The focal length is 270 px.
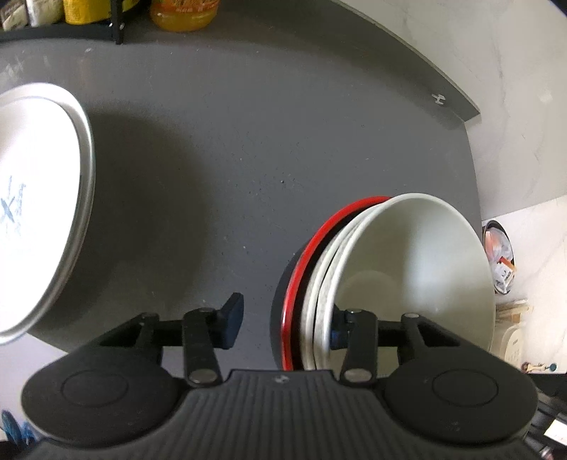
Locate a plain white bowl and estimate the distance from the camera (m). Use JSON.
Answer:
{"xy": [418, 255], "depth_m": 0.173}

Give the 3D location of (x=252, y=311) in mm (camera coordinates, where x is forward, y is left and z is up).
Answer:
(200, 23, -59)

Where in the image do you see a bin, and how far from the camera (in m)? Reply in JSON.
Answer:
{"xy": [498, 258], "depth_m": 0.582}

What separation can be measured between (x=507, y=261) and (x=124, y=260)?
900mm

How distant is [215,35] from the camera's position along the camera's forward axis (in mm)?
238

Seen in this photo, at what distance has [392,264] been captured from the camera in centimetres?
18.2

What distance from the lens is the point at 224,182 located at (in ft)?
0.693

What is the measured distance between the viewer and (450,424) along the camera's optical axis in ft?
0.121

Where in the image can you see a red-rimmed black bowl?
[296, 283]

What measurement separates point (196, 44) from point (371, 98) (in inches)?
9.20

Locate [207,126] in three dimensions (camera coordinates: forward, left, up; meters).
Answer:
(0.215, 0.066, 0.097)

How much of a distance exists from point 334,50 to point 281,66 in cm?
11.3

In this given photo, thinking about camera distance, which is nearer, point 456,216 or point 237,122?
point 456,216

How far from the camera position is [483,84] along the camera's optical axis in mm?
331

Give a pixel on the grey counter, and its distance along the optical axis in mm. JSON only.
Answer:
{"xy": [212, 159], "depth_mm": 211}

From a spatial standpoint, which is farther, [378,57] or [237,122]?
[378,57]

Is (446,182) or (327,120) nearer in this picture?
(327,120)

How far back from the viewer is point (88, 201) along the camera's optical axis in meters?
0.127

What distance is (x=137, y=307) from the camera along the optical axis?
168 mm

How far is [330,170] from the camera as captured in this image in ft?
0.832

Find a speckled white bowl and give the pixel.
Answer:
[317, 281]

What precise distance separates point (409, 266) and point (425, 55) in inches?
16.05
